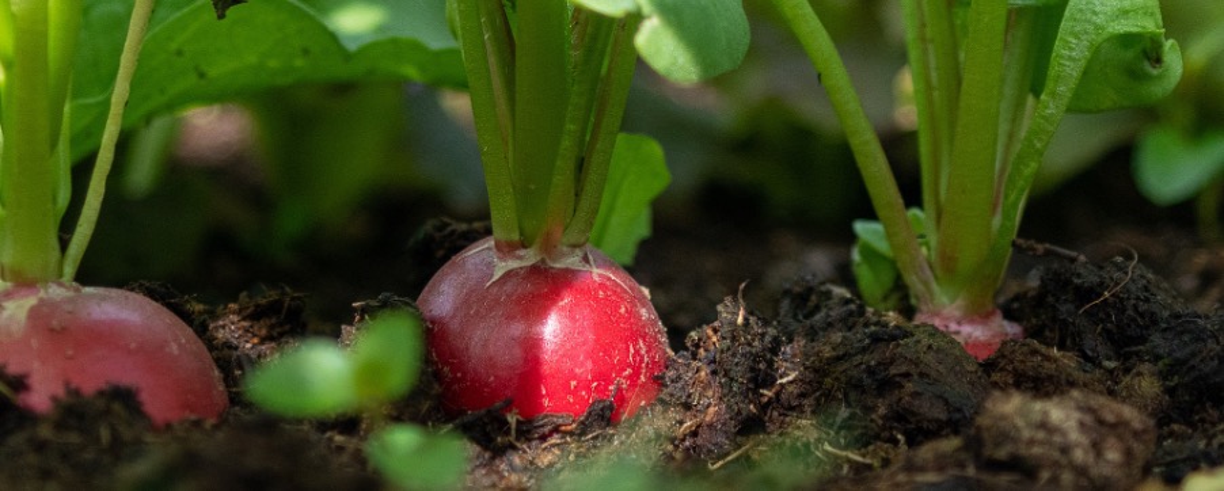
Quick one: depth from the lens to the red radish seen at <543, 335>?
22.2 centimetres
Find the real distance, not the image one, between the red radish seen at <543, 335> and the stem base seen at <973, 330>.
6.2 centimetres
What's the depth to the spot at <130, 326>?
21.0 centimetres
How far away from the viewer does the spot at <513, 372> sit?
22.1 centimetres
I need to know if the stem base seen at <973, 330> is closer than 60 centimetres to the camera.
yes
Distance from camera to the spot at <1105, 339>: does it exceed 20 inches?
no
